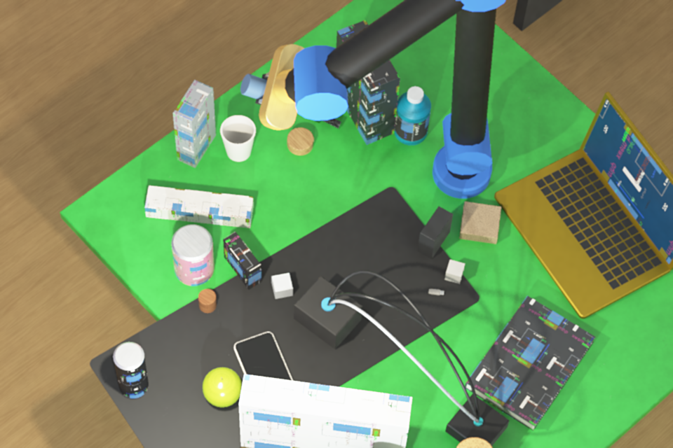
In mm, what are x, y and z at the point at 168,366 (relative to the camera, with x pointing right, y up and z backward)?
(-302, -257, -3285)

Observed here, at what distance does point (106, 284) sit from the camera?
13.268 ft

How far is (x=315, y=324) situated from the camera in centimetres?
328.1

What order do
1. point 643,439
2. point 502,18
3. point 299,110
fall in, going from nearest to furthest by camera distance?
point 299,110
point 643,439
point 502,18

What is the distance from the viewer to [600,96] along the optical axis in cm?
431.5

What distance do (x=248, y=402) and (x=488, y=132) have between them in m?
0.714

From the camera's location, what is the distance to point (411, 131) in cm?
347.6

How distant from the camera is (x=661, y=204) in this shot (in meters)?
3.339

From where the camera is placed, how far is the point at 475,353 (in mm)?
3318

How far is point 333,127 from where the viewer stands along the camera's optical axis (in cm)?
353.6

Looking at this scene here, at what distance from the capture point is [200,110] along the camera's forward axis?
3.353m

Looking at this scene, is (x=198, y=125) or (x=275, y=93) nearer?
(x=275, y=93)

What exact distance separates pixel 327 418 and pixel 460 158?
0.590 metres

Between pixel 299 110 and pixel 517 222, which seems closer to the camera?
pixel 299 110

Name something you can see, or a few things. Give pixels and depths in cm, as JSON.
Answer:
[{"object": "cylinder", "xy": [300, 141], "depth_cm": 349.3}, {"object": "box", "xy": [480, 222], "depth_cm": 341.7}]

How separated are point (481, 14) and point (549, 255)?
615 millimetres

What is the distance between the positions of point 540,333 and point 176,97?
1316 mm

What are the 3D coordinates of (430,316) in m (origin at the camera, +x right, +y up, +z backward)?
(0.173, -0.170, -3.347)
